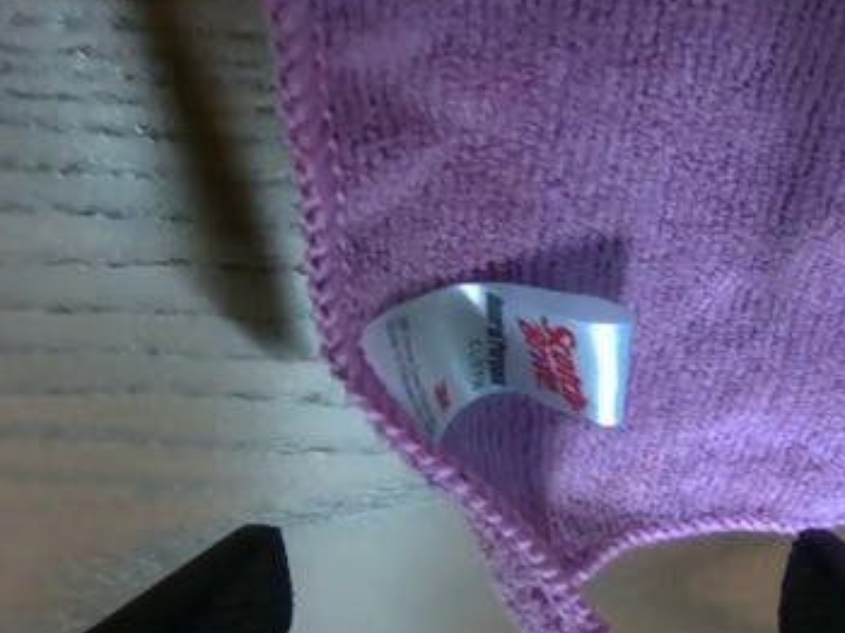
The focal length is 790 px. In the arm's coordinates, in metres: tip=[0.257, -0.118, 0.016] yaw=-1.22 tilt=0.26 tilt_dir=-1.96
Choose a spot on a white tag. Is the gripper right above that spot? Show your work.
White tag: pixel (481, 339)
Spot straight below the gripper: (490, 425)
Error right in the image ~ -0.002 m
Error up in the image ~ 0.016 m
Image right, in the arm's axes = (cos(yaw), sin(yaw)) = (cos(-1.22), sin(-1.22)) = (0.344, -0.939)
Image up, in the arm's axes = (-sin(yaw), cos(yaw)) = (0.939, 0.344)
Move = error right * image right + error up * image up = -0.002 * (0.344, -0.939) + 0.016 * (0.939, 0.344) = (0.014, 0.007) m
Target = tip + move = (0.257, -0.118) + (0.014, 0.007) = (0.271, -0.111) m
Length of the move = sqrt(0.014**2 + 0.007**2) = 0.016 m
Lined up (within 0.02 m)? 0.016 < 0.02, so yes
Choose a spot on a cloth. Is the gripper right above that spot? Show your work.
Cloth: pixel (841, 105)
Spot straight below the gripper: (490, 425)
Error right in the image ~ 0.042 m
Error up in the image ~ 0.046 m
Image right, in the arm's axes = (cos(yaw), sin(yaw)) = (cos(-1.22), sin(-1.22)) = (0.344, -0.939)
Image up, in the arm's axes = (-sin(yaw), cos(yaw)) = (0.939, 0.344)
Move = error right * image right + error up * image up = 0.042 * (0.344, -0.939) + 0.046 * (0.939, 0.344) = (0.058, -0.024) m
Target = tip + move = (0.257, -0.118) + (0.058, -0.024) = (0.315, -0.142) m
Length of the move = sqrt(0.058**2 + (-0.024)**2) = 0.063 m
Lined up (within 0.02 m)? 0.063 >= 0.02, so no
